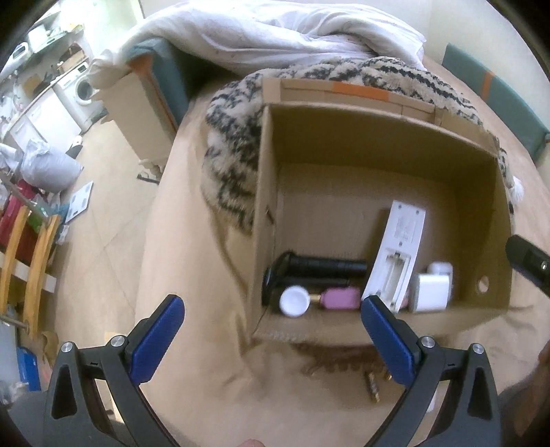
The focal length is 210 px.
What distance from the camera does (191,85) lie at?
421 mm

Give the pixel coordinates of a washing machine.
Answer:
(81, 91)

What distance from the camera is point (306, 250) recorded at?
0.785 ft

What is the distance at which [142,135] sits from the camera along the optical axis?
27.13 inches

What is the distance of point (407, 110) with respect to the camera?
27.2 centimetres

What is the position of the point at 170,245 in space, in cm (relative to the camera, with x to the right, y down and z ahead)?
(-14.1, 1.6, 26.7)

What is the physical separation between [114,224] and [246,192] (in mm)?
1017

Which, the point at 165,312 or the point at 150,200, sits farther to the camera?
the point at 150,200

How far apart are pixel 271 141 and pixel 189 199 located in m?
0.173

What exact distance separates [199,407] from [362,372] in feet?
0.616

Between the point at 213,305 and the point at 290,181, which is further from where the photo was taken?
the point at 290,181

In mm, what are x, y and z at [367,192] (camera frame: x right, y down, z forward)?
(119, -52, 243)

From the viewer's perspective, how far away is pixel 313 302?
0.220 m

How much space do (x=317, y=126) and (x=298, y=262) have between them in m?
0.139

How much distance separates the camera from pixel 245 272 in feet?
0.793

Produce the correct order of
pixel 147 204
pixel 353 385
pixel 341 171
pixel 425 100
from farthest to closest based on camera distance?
pixel 147 204
pixel 425 100
pixel 341 171
pixel 353 385

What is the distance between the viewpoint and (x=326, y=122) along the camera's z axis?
17.3cm

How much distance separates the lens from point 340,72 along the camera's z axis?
29.5cm
